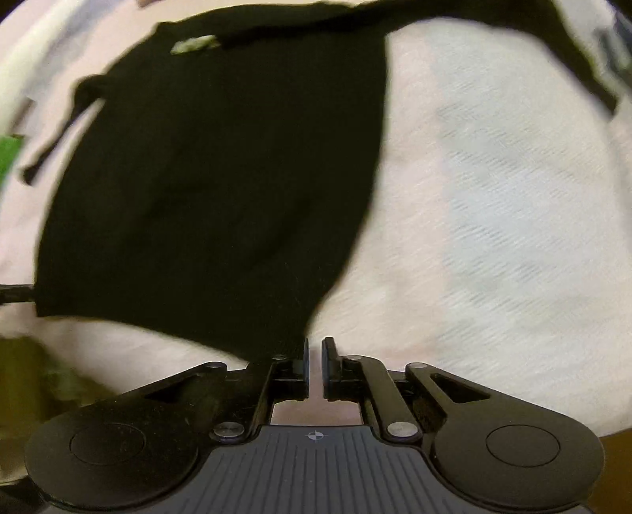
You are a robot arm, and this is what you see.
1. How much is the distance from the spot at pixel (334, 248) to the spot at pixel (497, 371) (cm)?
14.3cm.
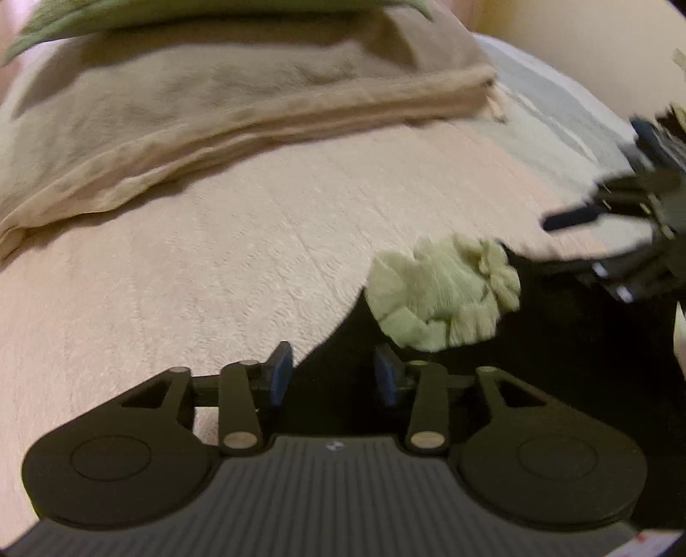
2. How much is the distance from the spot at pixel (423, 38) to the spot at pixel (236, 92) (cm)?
26.1cm.
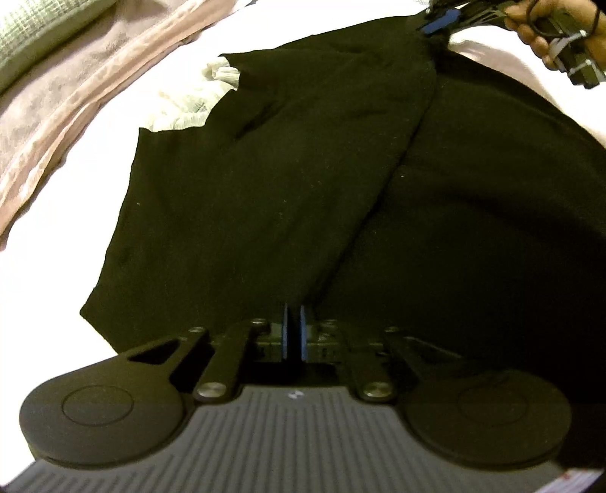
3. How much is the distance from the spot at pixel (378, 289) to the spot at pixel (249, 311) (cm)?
7.7cm.
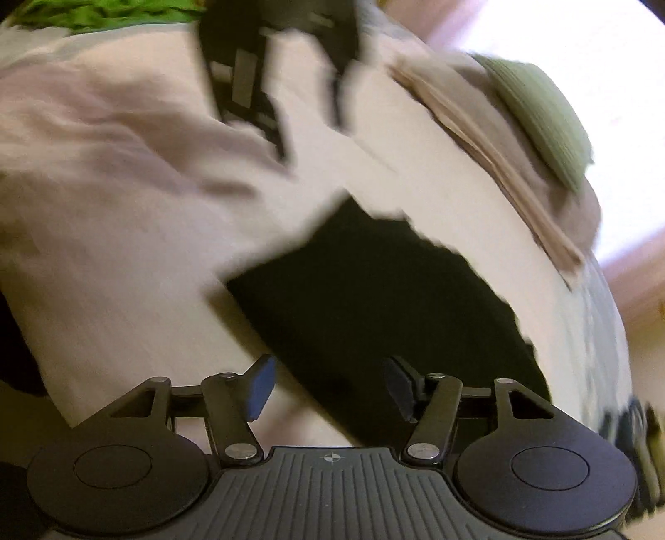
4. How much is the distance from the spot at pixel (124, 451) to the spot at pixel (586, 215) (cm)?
90.2cm.
